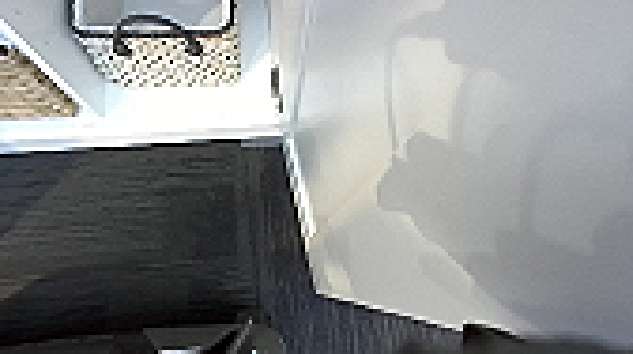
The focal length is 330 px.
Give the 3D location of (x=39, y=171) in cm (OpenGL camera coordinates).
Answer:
(-63.0, 2.0, -76.9)

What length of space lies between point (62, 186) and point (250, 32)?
58.8 centimetres

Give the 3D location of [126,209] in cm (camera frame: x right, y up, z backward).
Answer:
(-42.5, -6.8, -76.9)

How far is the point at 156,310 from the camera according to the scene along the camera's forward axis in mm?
715

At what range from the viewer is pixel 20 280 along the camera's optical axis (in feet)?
2.29

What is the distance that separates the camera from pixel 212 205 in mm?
796

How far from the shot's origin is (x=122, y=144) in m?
0.81

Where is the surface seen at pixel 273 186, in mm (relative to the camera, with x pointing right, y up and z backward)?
(-86, -16, -828)

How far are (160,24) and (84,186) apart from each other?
16.80 inches

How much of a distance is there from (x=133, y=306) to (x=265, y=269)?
0.960ft

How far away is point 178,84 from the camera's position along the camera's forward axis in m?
0.77

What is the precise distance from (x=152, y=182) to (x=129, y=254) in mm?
172

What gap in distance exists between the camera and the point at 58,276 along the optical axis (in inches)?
27.93

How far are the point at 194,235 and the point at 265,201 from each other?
185 mm

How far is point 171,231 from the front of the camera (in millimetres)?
767

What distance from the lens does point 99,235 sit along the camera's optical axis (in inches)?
29.32

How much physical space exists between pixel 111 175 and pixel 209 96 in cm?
30.3

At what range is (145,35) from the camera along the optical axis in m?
0.61
